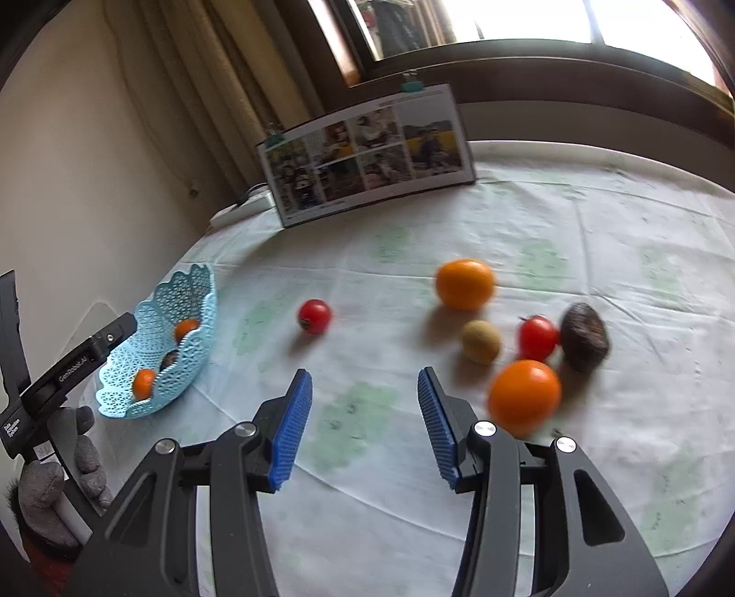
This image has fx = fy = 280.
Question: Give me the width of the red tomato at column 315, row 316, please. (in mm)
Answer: 27

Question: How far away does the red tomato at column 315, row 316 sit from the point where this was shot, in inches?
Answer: 9

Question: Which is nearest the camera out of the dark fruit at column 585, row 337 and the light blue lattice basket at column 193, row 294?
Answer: dark fruit

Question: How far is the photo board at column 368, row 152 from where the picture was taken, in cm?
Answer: 34

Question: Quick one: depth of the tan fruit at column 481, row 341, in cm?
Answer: 15

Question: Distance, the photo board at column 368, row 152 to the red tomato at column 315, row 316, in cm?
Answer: 25

